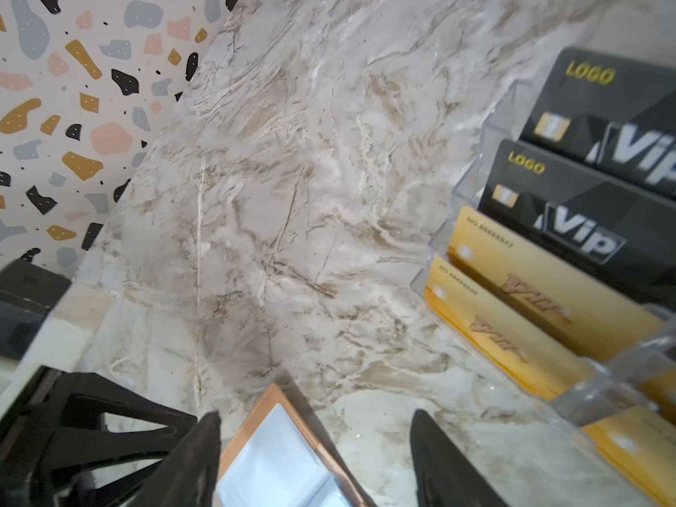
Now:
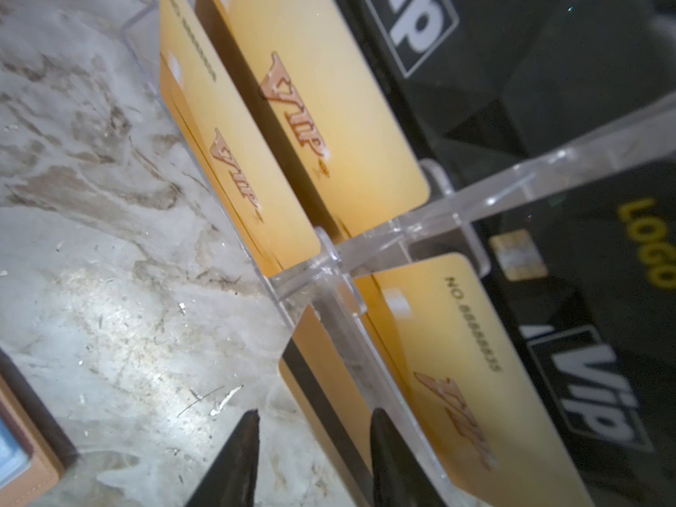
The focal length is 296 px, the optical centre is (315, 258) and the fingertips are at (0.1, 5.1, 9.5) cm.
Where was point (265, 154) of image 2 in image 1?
[522, 321]
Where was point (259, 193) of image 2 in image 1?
[521, 345]
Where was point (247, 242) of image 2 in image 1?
[515, 380]
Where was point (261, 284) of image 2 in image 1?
[537, 412]
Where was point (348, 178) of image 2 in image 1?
[589, 323]
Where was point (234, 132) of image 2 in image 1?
[493, 314]
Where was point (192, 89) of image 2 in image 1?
[451, 299]
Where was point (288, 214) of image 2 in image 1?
[554, 354]
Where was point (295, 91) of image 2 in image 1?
[530, 287]
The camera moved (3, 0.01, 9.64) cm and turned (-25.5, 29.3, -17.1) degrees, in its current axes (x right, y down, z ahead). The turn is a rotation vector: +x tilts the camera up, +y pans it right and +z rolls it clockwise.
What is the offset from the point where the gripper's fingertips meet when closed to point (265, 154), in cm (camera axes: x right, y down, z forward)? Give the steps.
Same point in image 1: (522, 321)
Lens distortion: small
With the camera's turn undone = (522, 321) rotated by (25.5, -29.3, 17.1) degrees = (339, 214)
Shift in x = 339 - 265 = 74 px
Pixels from centre = 339 - 315 = 24 px
Depth = (focal length · move right - pixels from centre · move ahead) / shift = (296 · 3 - 24 · 9.64) / 74 = (888 - 231.36) / 74 = 656.64 / 74 = 8.9 cm
Right of the camera ≈ -1.5 cm
Down from the camera ≈ -2.9 cm
From the fingertips = (right, down, depth) - fingertips = (-1.5, -2.9, 8.9) - (0.1, 5.1, 9.5) = (-1.6, -8.0, -0.6) cm
Is that point where the fingertips would close? no
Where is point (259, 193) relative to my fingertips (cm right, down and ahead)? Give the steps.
Same point in image 1: (521, 345)
Lens distortion: small
With the camera's turn undone = (521, 345) rotated by (25.5, -29.3, 17.1) degrees = (330, 232)
Shift in x = 330 - 259 = 71 px
Pixels from centre = 330 - 315 = 15 px
Depth = (focal length · move right - pixels from centre · move ahead) / shift = (296 · 3 - 15 · 9.64) / 71 = (888 - 144.6) / 71 = 743.4 / 71 = 10.5 cm
Right of the camera ≈ -2.0 cm
Down from the camera ≈ -2.1 cm
From the fingertips = (right, down, depth) - fingertips = (-2.0, -2.1, 10.5) - (0.1, 5.1, 9.5) = (-2.1, -7.2, 1.0) cm
Is that point where the fingertips would close? no
